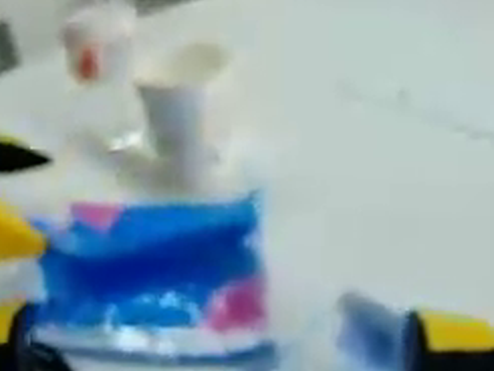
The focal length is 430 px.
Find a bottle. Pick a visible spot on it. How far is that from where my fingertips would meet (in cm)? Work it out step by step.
Where the fingertips would meet: pixel (246, 299), depth ≈ 12.8 cm
Bottle: pixel (99, 27), depth ≈ 29.8 cm
Ahead = object depth − fingertip depth = 29.8 − 12.8 = 17.0 cm
Right of the fingertips ≈ -9.1 cm
Down from the fingertips ≈ -12.6 cm
Total distance = √(ahead² + right² + down²) = √(17.0² + (-9.1)² + (-12.6)²) = 23.0 cm
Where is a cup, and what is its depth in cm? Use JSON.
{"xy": [198, 146], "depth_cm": 27.1}
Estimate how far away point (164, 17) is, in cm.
73.2
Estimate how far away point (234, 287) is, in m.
0.199
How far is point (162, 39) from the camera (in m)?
0.610
